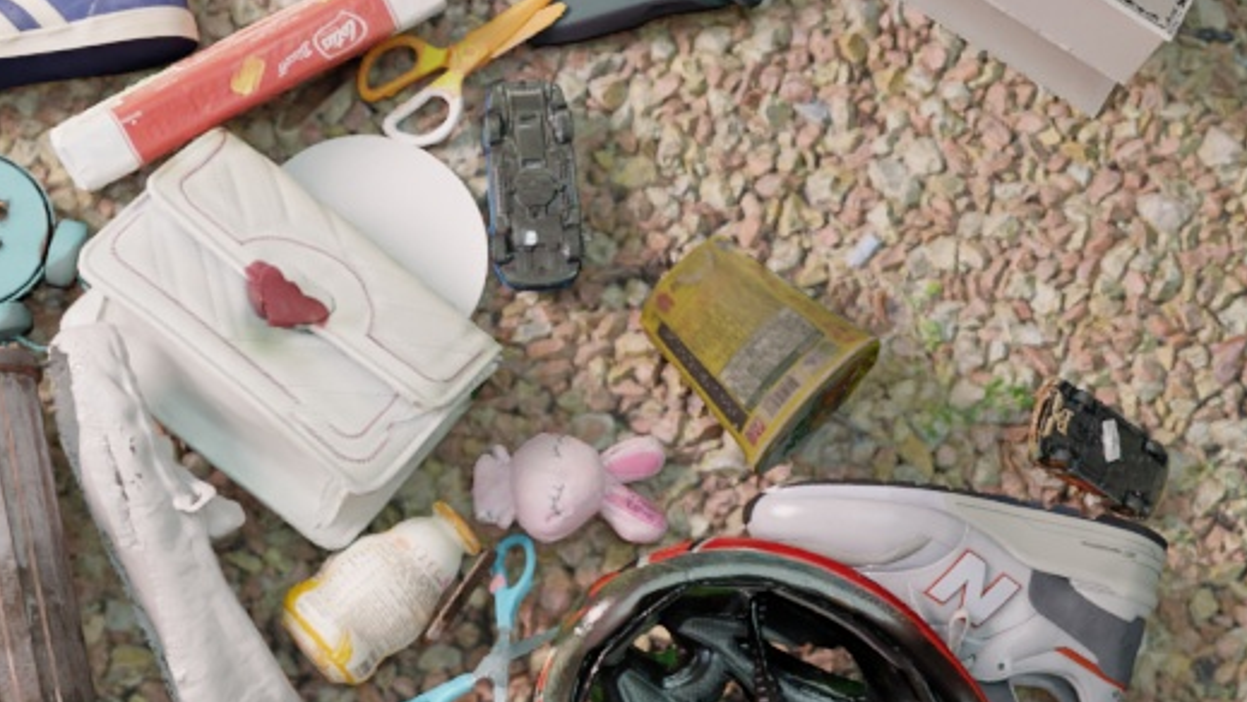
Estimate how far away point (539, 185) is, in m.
1.202
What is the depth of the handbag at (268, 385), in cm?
115.1
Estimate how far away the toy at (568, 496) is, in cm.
119.6
